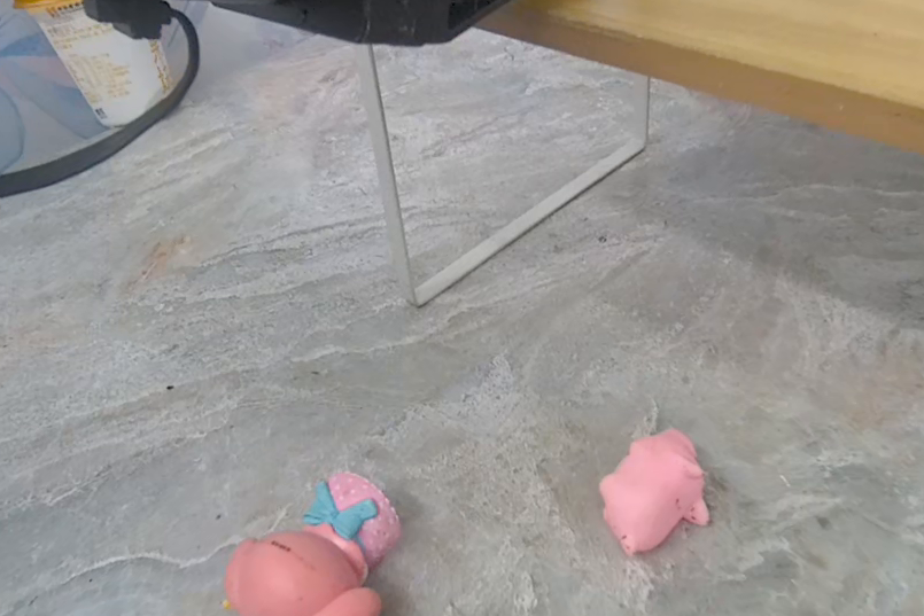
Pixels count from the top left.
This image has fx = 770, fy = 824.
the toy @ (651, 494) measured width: 3.9 cm
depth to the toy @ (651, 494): 28.0 cm
